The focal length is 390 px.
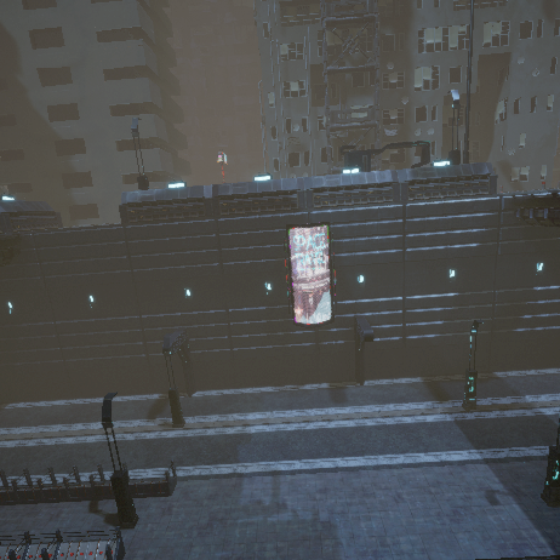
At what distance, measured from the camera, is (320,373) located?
27.2 m

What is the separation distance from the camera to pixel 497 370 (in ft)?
88.0

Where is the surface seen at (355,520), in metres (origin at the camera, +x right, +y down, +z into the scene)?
(3.05, 9.70, 14.72)

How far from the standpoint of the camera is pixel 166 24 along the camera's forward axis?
45375 millimetres

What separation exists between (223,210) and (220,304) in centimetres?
626

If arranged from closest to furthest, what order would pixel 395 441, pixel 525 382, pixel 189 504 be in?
1. pixel 189 504
2. pixel 395 441
3. pixel 525 382

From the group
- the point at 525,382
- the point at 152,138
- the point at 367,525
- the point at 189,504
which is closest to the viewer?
the point at 367,525

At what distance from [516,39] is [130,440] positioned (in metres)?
44.7

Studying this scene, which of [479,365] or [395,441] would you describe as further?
[479,365]

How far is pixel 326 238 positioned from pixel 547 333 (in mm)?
16543

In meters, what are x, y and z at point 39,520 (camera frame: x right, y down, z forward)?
(-10.51, 10.54, 16.15)

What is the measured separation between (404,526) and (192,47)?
73212 mm

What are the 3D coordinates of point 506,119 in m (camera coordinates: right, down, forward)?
(21.27, -14.89, 37.77)

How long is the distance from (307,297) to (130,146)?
2486 cm

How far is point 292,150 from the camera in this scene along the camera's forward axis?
125 ft

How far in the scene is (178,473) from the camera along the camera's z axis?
18564 millimetres

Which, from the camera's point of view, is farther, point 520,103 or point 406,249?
point 520,103

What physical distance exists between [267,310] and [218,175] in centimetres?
4959

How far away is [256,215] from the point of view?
2560cm

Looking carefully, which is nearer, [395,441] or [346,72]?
[395,441]

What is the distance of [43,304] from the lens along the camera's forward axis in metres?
26.8

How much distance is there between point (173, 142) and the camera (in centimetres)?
4461

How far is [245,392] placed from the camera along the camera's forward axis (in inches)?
1056
